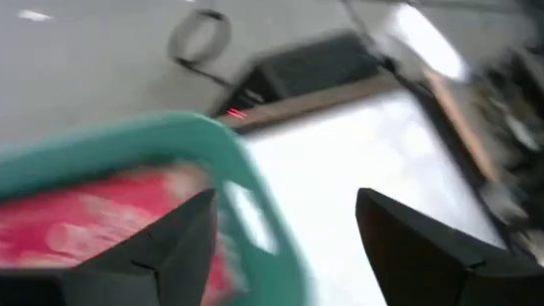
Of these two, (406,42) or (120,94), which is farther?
(406,42)

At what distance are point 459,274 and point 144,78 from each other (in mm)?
1372

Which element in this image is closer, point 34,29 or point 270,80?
point 270,80

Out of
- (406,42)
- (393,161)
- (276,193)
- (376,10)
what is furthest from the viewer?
(376,10)

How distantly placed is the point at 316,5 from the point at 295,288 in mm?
2349

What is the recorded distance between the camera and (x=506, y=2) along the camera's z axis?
3.936 meters

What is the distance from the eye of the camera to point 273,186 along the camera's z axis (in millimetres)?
405

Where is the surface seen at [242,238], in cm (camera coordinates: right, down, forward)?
(-2.6, 7.5, 28.0)

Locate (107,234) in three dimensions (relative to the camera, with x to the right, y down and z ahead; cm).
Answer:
(-11.0, 5.5, 21.1)

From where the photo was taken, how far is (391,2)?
118.91 inches

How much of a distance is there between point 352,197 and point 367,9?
2599mm

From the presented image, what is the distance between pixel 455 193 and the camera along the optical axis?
64.9 centimetres

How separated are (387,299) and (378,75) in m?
0.638

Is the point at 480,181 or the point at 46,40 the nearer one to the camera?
the point at 480,181

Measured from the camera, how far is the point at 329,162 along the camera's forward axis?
480 mm

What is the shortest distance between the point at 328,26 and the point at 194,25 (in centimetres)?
108.7

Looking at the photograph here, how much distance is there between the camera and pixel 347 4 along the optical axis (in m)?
2.523

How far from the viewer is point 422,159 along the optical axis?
63.3cm

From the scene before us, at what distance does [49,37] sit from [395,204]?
1428 millimetres

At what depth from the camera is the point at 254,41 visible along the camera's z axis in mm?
1748

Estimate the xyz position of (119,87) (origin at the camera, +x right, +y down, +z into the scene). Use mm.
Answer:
(-583, -249, 1204)

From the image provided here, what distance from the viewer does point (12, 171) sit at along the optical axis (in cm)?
17.8

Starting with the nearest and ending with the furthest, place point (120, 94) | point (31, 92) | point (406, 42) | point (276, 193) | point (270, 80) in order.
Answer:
point (276, 193)
point (270, 80)
point (31, 92)
point (120, 94)
point (406, 42)
